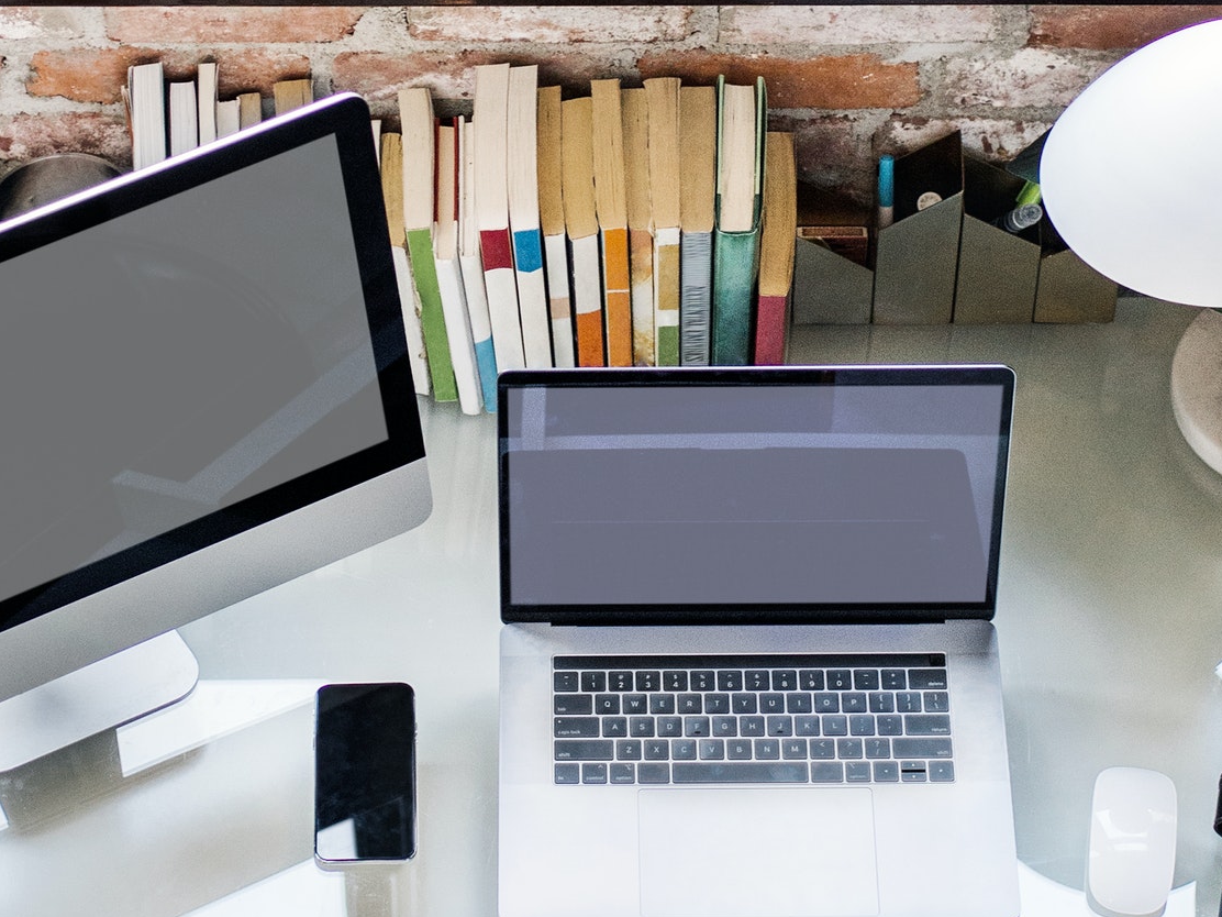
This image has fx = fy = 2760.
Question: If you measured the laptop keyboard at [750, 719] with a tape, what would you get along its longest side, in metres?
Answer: 0.287 m

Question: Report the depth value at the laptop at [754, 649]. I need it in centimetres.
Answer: 202.9 cm

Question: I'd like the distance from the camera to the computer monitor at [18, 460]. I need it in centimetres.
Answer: 184.1 cm

